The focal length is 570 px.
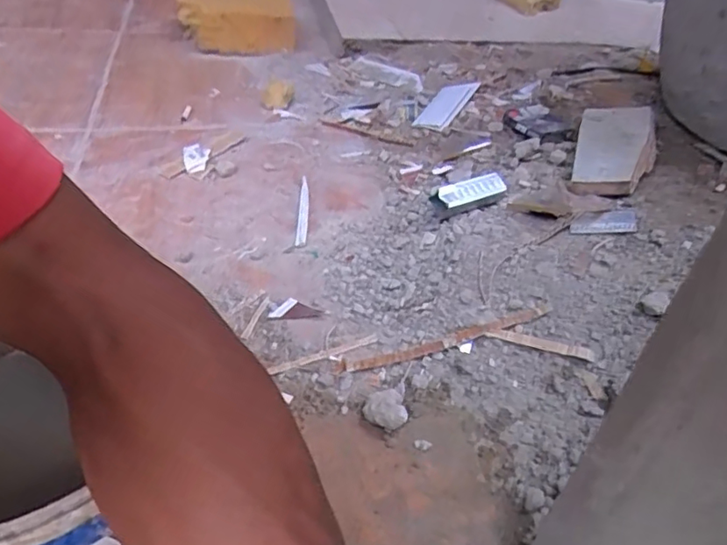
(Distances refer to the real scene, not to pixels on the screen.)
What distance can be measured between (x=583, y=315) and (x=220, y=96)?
648 millimetres

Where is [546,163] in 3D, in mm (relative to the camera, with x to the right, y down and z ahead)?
(248, -148, 759)

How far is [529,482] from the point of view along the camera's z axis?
45.9 cm

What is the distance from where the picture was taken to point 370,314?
0.59 m

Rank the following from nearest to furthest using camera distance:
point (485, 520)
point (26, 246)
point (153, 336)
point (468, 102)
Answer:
1. point (26, 246)
2. point (153, 336)
3. point (485, 520)
4. point (468, 102)

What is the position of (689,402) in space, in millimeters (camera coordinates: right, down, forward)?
(111, 44, 188)

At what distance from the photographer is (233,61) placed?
0.99m

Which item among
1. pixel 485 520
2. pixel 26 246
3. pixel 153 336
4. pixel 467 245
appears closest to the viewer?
pixel 26 246

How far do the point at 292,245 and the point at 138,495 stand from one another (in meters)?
0.46

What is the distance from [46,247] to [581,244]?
530 mm

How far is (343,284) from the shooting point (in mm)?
625

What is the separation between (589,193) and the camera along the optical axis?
67.5 cm

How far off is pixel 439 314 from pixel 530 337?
0.09m

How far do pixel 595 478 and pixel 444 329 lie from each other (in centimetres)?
31.6

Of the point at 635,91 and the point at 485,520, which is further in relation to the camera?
the point at 635,91

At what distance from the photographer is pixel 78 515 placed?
0.838ft

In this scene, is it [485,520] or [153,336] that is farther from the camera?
[485,520]

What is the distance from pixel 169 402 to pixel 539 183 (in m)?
0.59

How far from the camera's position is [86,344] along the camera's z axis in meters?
0.22

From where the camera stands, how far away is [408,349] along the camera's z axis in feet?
1.83

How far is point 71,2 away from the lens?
3.836 ft

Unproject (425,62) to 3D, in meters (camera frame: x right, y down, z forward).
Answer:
(0.113, -0.378, 1.019)

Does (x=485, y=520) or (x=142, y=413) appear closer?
(x=142, y=413)
